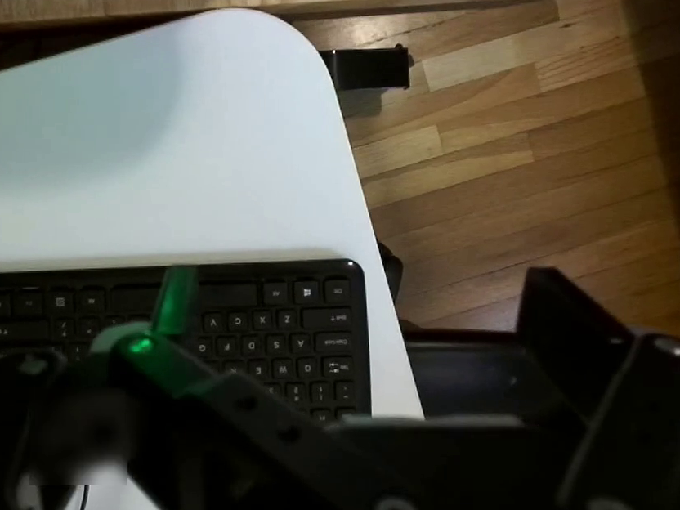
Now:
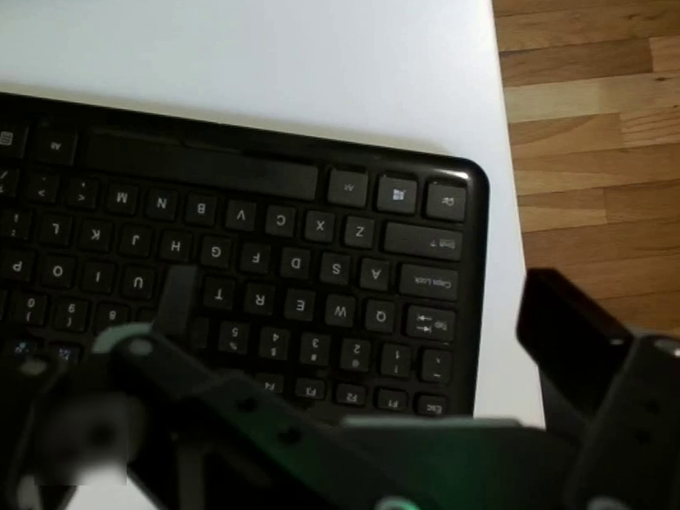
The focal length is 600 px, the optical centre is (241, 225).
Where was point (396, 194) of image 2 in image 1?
[306, 291]
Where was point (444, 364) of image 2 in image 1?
[349, 389]
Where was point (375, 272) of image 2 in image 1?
[300, 342]
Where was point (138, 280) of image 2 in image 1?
hidden
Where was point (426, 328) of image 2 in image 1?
[335, 370]
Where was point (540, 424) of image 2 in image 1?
[417, 408]
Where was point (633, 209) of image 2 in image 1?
[555, 145]
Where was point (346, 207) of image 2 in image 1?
[276, 305]
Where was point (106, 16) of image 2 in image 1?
[103, 205]
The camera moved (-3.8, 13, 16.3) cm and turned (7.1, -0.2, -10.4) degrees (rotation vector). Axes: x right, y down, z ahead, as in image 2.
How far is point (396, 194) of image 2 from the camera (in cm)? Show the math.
Same point in image 1: (306, 291)
Lens distortion: small
Without the rotation = (306, 291) rotated by (-7.1, 0.2, 10.4) degrees = (289, 379)
Parallax in y = 379 - 194 = 185 px
Pixels from centre = 379 - 225 = 154 px
Depth = (focal length * move down - pixels from centre * move ahead) / parallax = (600 * 13 - 154 * 16.3) / 185 = (7800 - 2510.2) / 185 = 5289.8 / 185 = 28.6 cm
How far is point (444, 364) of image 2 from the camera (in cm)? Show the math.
Same point in image 1: (349, 389)
Lens distortion: small
Without the rotation = (349, 389) rotated by (-7.1, 0.2, 10.4) degrees = (316, 490)
Parallax in x = 316 - 444 = -128 px
Pixels from centre = 316 - 241 = 75 px
Depth = (focal length * move right - pixels from centre * move ahead) / parallax = (600 * (-3.8) - 75 * 16.3) / (-128) = (-2280 - 1222.5) / (-128) = -3502.5 / (-128) = 27.4 cm
